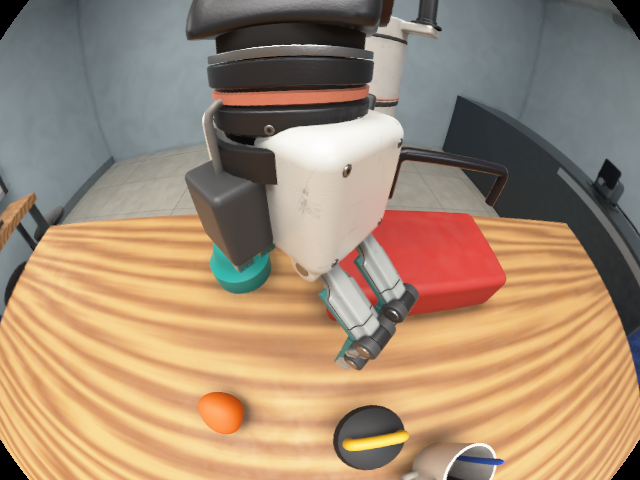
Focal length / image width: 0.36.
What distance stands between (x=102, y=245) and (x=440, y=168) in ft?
9.750

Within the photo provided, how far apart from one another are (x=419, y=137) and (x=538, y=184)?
1.798 meters

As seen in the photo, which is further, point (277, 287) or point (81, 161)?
point (81, 161)

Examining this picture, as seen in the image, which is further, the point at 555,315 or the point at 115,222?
the point at 115,222

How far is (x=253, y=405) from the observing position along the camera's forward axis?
0.810 ft

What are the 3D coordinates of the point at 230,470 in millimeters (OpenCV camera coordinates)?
(-119, 308, 173)

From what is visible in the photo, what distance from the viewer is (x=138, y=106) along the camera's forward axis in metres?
2.023

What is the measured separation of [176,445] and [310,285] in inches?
13.91

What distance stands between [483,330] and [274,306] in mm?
384

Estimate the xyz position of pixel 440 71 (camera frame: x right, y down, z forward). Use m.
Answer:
(1.495, -2.091, 1.992)

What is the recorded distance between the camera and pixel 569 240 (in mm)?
508

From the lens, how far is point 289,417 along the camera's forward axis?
0.786 feet

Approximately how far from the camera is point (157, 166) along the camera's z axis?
2.287m

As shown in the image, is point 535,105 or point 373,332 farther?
point 535,105

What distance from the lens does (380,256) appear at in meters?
0.118

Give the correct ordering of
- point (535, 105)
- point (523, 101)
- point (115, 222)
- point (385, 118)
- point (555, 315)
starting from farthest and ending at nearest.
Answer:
point (523, 101) → point (535, 105) → point (115, 222) → point (555, 315) → point (385, 118)

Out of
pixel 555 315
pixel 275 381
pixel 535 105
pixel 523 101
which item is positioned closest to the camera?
pixel 275 381

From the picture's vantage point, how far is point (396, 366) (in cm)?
29.2

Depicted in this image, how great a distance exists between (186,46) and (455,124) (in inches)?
138.95

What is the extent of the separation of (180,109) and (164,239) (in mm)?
2846

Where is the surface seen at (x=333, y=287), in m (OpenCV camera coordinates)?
(0.006, 0.022, 0.101)

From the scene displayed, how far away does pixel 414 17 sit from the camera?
1.512 m

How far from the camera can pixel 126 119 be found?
210.2 cm
